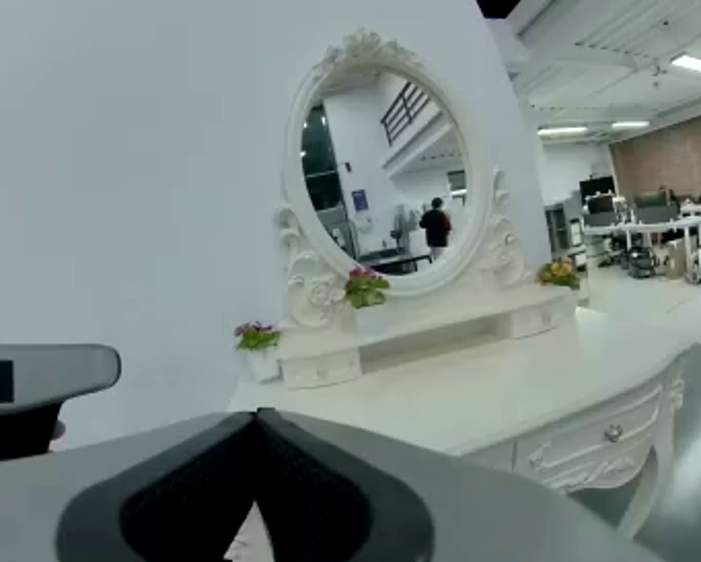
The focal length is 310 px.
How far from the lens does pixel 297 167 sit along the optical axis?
0.705 meters

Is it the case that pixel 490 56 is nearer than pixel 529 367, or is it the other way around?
pixel 529 367

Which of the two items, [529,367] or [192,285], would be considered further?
[192,285]

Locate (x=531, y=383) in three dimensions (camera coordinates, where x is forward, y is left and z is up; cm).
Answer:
(54.2, -32.7, -18.1)

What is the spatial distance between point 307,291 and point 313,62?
58.1 centimetres

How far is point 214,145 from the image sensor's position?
694mm

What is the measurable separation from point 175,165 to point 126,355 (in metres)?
0.537

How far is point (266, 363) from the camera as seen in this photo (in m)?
0.688

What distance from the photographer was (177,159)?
67.6 centimetres

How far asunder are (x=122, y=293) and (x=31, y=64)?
34.29 inches

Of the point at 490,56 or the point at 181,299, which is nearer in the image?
the point at 181,299

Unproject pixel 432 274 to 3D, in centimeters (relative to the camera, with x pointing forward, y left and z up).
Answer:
(79.6, -20.5, 1.4)

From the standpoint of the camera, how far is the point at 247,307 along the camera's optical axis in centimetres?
75.2

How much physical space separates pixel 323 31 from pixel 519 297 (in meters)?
0.861

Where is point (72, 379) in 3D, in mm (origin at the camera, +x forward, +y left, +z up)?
(105, 125, -51)

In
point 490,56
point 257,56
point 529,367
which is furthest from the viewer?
point 490,56

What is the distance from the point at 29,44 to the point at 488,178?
60.01 inches

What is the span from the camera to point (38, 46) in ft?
1.683

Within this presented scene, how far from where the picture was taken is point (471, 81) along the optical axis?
80.4 centimetres

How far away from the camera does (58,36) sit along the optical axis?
52.9cm

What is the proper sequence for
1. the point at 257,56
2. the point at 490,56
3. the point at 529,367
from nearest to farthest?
the point at 529,367
the point at 257,56
the point at 490,56

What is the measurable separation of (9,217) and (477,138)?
1406 mm

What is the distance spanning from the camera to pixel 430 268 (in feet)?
2.652
